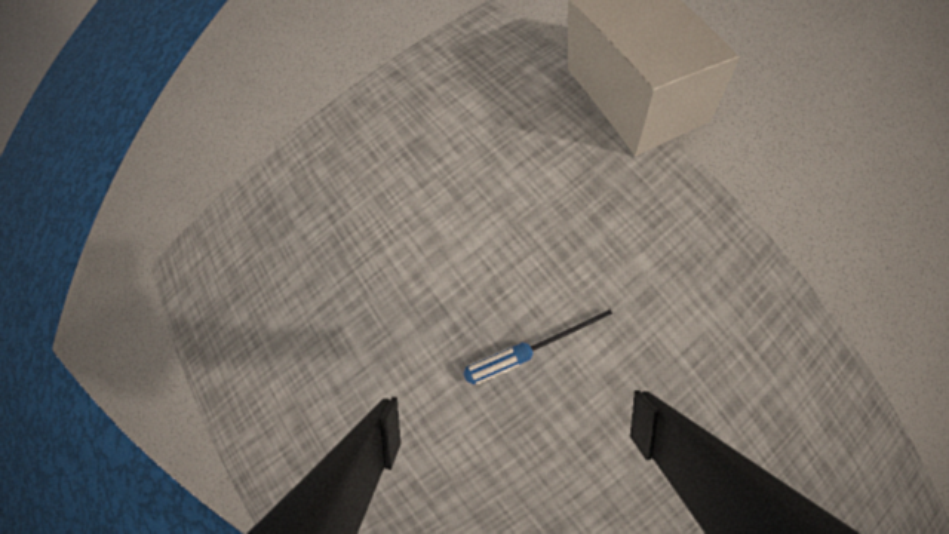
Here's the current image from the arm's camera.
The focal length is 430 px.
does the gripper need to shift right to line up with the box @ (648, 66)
yes
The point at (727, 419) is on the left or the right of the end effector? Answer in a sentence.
To grasp the point at (727, 419), the jaws have to slide right.
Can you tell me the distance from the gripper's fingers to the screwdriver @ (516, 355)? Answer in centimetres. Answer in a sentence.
From the fingertips, the distance to the screwdriver @ (516, 355) comes to 11.5 cm.
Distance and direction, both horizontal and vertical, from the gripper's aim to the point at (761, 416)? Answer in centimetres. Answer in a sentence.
To face the point at (761, 416) head-on, the hand should translate 16.1 cm to the right and 5.1 cm down.
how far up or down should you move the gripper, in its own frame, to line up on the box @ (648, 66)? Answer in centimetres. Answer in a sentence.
The vertical component of the box @ (648, 66)'s offset from the gripper axis, in the wrist image, is 15.4 cm up.
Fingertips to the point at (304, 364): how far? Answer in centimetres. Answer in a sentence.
The Euclidean distance from the gripper fingertips to the point at (304, 364) is 19.7 cm.
